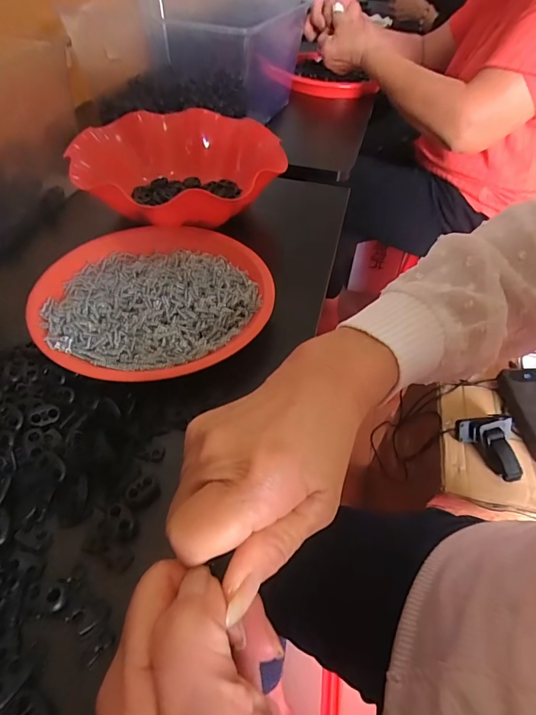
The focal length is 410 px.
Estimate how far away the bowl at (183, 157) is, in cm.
47.7
